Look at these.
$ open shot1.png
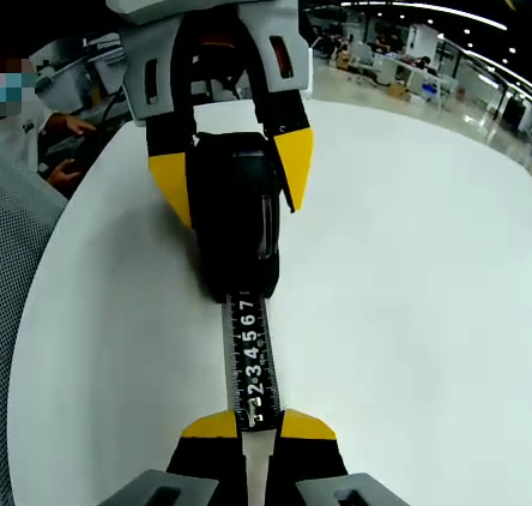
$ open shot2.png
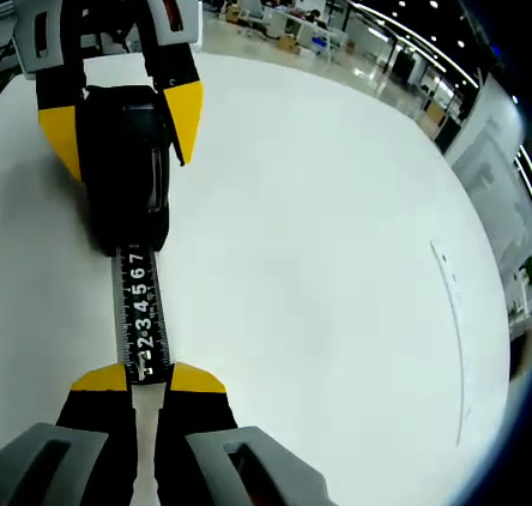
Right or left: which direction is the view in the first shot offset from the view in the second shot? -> Left
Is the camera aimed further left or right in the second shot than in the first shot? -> Right
